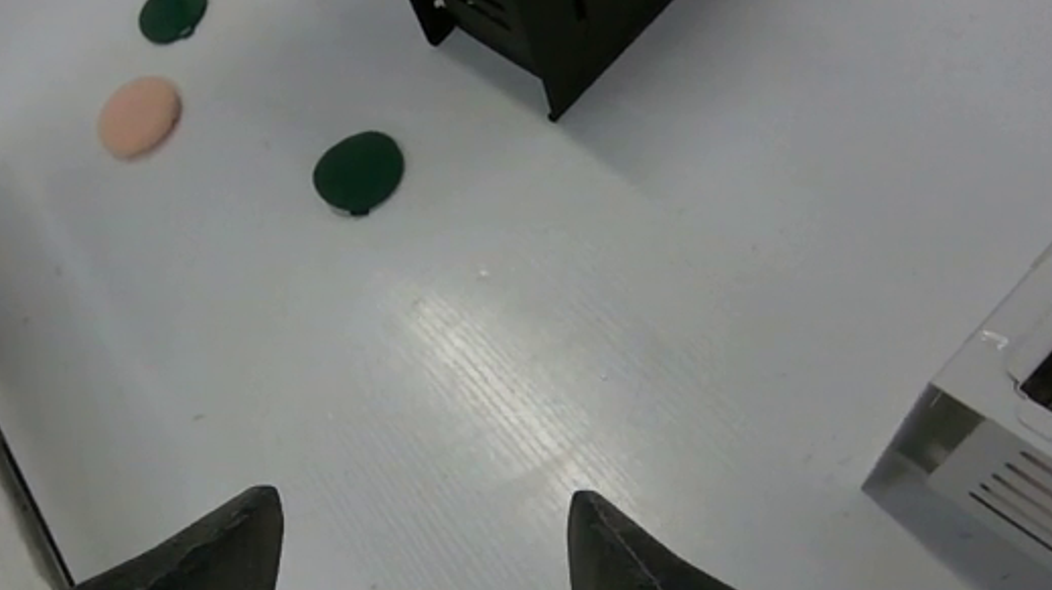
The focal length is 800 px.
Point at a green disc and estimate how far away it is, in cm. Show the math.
Pixel: (359, 171)
Opposite edges: (329, 203), (392, 140)
Span in pixels = √((392 - 329)² + (203 - 140)²) = 89 px
Physical span ≈ 5.1 cm
Distance = focal length · physical span / span in pixels = 800 · 5.1 / 89 = 45.8 cm
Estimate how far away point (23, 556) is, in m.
0.443
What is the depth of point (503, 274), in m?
0.412
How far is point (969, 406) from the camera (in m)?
0.208
